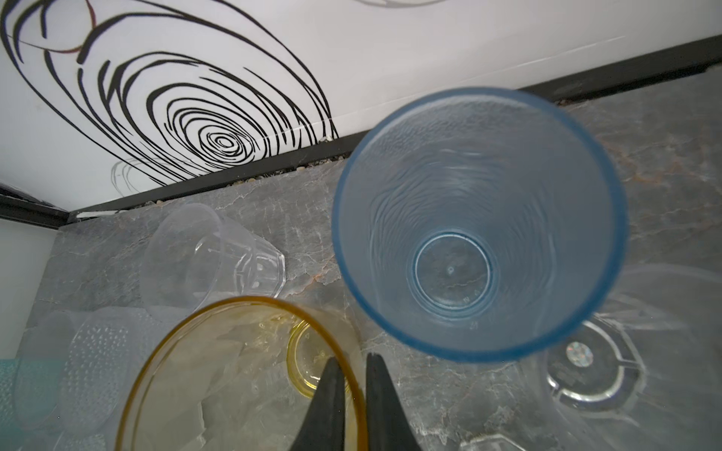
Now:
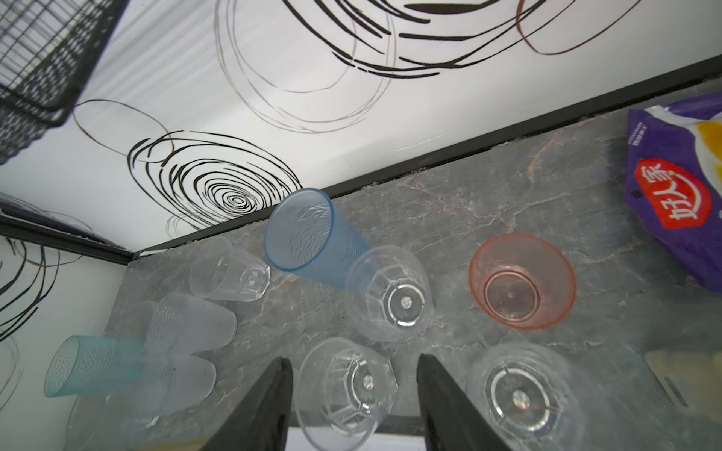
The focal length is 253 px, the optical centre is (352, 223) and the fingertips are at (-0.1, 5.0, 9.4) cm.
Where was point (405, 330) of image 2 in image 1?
[586, 410]
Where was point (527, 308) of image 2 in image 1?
out of view
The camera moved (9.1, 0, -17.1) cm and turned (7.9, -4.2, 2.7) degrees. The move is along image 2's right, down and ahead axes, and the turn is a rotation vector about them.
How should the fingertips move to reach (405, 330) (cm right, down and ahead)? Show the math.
Match in image 1: (586, 410)
Lens distortion: small
With the camera's turn undone = (586, 410) rotated by (-7.9, 4.2, -2.7) degrees = (669, 475)
Parallax in x = 669 - 405 = 264 px
Pixels from centre = 669 - 352 = 317 px
Depth = (focal length * move right - pixels from centre * move ahead) / parallax = (253 * 9.1 - 317 * (-17.1)) / 264 = (2302.3 - (-5420.7)) / 264 = 7723 / 264 = 29.3 cm
Right of the camera: about 6.1 cm
Down from the camera: about 11.5 cm
Offset = (right, down, depth) - fingertips = (6.1, 11.5, 29.3) - (-0.1, 5.0, 9.4) = (6.2, 6.5, 19.9) cm
Is that point where the fingertips would close? no
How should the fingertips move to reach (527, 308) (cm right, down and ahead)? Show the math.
Match in image 1: out of view, so can't triangulate
Depth by eye: about 25.7 cm
Right of the camera: about 17.8 cm
Down from the camera: about 8.1 cm
Offset = (right, down, depth) - fingertips = (17.8, 8.1, 25.7) - (-0.1, 5.0, 9.4) = (17.9, 3.1, 16.3) cm
Is that point where the fingertips would close? no
